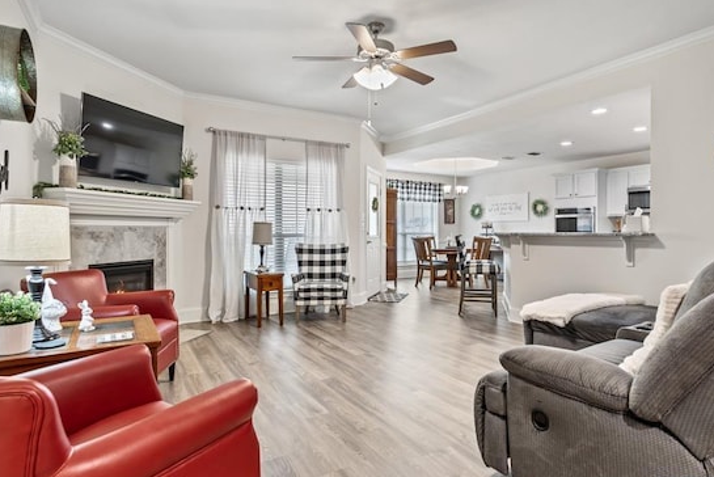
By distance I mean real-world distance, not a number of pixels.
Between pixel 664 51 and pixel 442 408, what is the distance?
3.41 m

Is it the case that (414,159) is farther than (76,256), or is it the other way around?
(414,159)

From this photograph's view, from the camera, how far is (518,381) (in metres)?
1.66

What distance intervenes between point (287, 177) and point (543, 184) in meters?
5.53

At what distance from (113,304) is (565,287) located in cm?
409

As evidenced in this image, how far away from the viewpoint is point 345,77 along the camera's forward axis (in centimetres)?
412

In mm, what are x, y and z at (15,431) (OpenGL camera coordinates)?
(-646, -364, -813)

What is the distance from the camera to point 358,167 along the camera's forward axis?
582 centimetres

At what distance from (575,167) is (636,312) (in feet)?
18.0

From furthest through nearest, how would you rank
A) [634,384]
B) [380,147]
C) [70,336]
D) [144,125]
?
[380,147]
[144,125]
[70,336]
[634,384]

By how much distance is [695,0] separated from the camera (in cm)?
270

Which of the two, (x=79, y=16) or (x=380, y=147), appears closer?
(x=79, y=16)

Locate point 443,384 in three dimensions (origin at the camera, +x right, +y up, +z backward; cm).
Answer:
(61, -102, -295)

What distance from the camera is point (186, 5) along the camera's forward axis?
2.84 metres

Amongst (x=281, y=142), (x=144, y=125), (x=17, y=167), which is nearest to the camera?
(x=17, y=167)

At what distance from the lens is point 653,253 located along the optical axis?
139 inches

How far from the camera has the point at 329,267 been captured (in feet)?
16.9

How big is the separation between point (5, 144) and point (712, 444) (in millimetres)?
3596

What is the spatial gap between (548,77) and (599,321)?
2.48m

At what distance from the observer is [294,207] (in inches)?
215

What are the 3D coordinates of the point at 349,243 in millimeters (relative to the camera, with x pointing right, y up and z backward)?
(-105, -56, -5757)

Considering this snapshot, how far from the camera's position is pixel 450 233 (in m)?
10.1

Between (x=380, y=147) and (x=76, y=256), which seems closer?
(x=76, y=256)
